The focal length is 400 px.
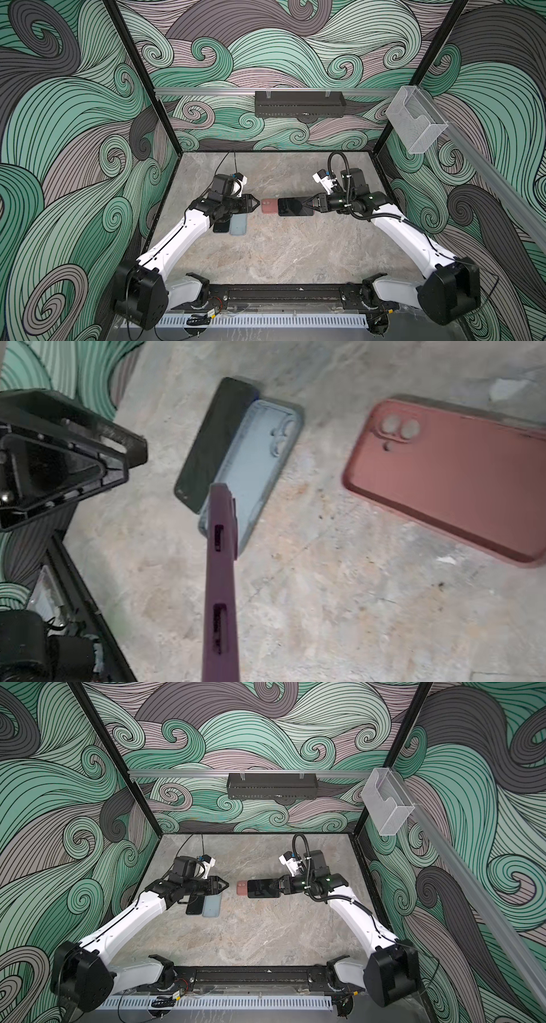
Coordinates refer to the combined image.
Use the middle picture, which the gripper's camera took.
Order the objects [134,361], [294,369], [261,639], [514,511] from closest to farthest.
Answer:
[514,511] < [261,639] < [294,369] < [134,361]

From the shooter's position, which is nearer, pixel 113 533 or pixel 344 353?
pixel 344 353

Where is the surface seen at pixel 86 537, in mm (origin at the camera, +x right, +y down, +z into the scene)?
(-311, 41, 634)

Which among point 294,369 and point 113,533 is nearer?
point 294,369

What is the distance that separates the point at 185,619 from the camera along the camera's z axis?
430mm

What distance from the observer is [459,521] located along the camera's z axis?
0.290 meters

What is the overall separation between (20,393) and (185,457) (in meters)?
0.264

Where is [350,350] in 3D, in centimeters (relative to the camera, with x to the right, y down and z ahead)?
(6.6, -13.4, 38.7)

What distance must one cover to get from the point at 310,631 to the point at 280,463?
151 mm

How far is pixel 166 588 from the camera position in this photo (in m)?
0.465

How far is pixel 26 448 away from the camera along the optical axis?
209 millimetres

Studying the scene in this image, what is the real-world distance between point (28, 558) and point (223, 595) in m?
0.772

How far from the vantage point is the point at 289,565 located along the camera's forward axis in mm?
365

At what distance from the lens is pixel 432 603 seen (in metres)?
0.284

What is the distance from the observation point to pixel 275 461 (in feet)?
1.326

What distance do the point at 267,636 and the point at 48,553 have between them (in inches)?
21.92

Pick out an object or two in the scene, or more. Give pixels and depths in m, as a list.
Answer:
- dark phone (214,446): 0.462 m

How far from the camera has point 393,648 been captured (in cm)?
29.1
